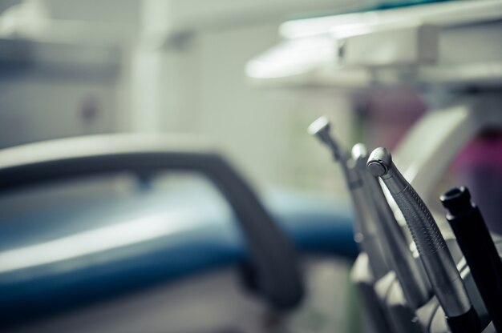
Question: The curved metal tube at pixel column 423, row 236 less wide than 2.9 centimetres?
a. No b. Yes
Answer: b

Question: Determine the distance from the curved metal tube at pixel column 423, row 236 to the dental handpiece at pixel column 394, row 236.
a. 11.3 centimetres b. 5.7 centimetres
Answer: b

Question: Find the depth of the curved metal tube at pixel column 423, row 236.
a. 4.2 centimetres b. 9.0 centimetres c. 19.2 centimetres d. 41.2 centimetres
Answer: d

